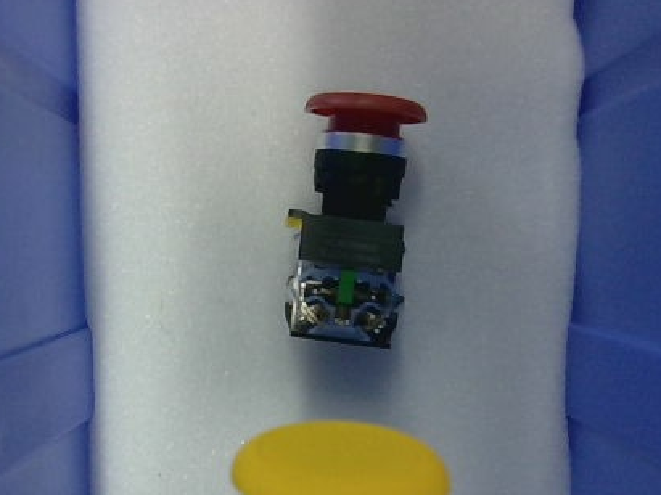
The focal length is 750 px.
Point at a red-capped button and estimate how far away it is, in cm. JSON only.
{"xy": [354, 113], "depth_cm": 22.7}
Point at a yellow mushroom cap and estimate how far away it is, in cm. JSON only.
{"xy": [322, 471], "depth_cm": 13.8}
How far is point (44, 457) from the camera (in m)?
0.227
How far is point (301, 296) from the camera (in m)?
0.236
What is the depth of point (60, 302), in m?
0.245
